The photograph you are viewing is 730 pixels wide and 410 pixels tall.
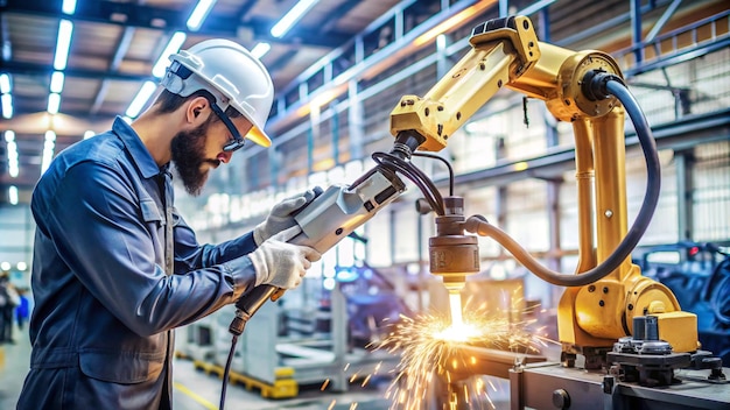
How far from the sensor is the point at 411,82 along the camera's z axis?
1115 centimetres

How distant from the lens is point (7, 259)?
2809cm

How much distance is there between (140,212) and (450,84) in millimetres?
987

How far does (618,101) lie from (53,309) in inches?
73.8

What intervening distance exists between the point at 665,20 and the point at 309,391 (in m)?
5.15

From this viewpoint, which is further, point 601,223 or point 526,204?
point 526,204

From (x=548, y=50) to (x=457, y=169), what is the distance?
8182 millimetres

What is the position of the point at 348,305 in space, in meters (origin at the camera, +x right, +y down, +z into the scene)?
(-0.23, 1.37, 8.73)

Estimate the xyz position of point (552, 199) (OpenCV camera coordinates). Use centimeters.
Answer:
(179, -5, 612)

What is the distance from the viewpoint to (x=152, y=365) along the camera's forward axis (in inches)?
76.7

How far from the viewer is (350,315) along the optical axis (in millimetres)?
8703

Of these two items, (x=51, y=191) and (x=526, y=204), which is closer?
(x=51, y=191)

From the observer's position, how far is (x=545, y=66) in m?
2.02

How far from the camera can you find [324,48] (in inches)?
388

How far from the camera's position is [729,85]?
6211 mm

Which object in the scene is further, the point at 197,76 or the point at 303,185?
the point at 303,185

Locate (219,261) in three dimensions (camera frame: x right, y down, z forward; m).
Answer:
(-0.56, 0.22, 2.48)

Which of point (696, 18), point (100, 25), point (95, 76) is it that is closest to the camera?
point (696, 18)

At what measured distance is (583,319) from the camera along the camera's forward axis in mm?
2039

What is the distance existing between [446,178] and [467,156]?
4.08 meters

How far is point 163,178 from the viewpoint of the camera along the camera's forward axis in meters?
2.15

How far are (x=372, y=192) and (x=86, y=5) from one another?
7.62m

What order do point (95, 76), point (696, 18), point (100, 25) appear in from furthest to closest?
1. point (95, 76)
2. point (100, 25)
3. point (696, 18)
